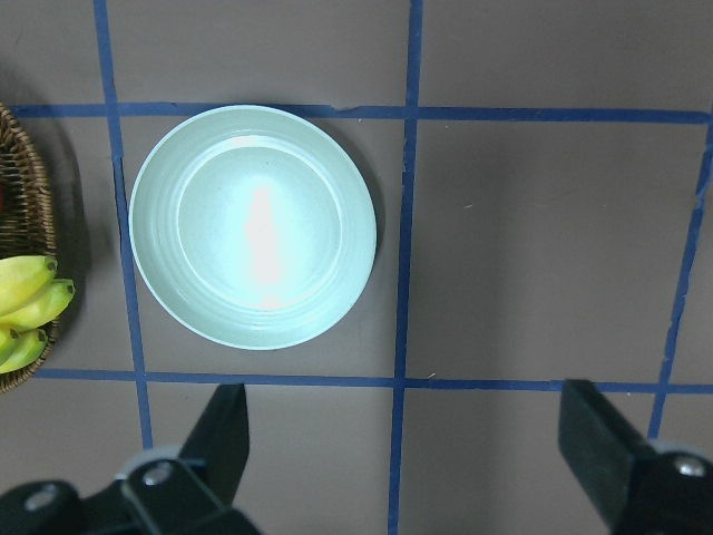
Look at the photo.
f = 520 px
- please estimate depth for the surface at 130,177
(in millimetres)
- 429 mm.
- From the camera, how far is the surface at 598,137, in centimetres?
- 41.3 cm.
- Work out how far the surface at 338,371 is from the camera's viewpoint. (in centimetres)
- 47.6 cm.
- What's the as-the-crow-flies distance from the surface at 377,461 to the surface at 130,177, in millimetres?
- 340 mm.
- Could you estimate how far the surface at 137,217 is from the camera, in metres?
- 0.416 m.
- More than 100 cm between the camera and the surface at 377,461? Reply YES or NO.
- NO.
